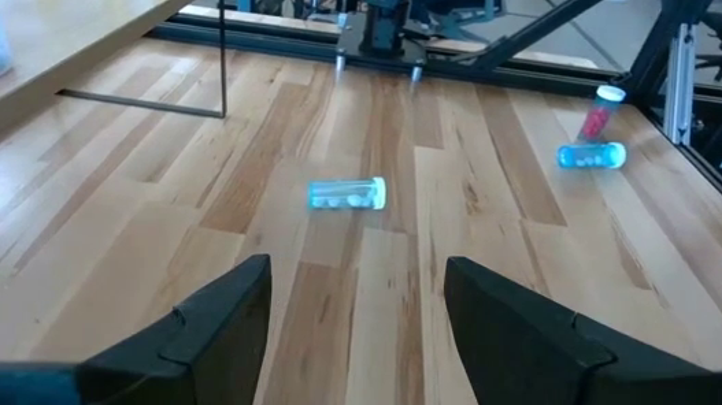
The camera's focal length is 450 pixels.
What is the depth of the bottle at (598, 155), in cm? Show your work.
Real size ≈ 6.8 cm
Opposite edges: (558, 155), (625, 155)
Apparent size = 625 - 558 = 67 px
Distance from the camera = focal length * real size / apparent size = 450 * 6.8 / 67 = 45.7 cm
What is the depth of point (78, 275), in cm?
29.3
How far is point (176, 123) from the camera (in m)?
0.461
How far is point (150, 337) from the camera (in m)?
0.065
